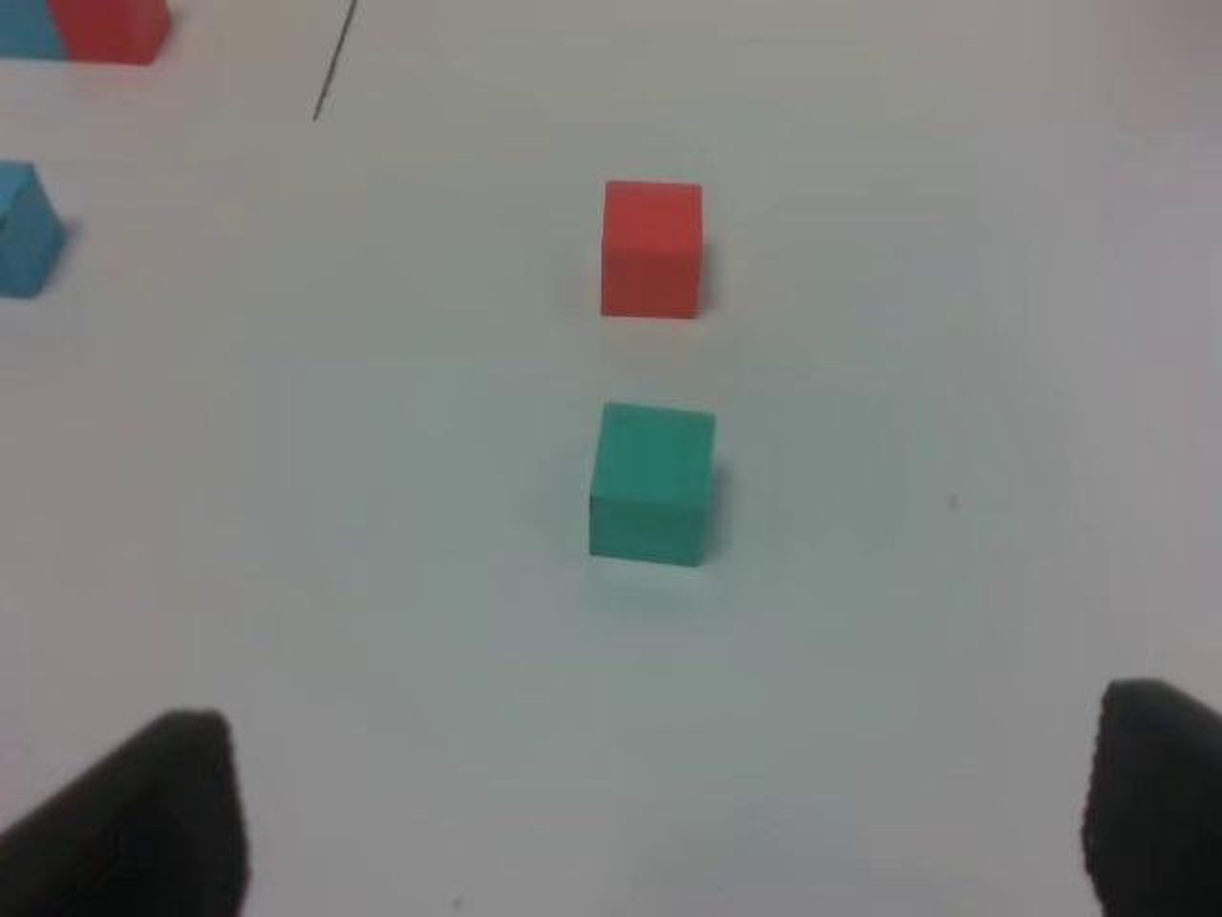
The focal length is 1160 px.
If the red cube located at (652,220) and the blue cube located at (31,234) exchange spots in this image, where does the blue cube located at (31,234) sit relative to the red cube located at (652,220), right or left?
Right.
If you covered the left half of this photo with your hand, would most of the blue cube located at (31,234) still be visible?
No.
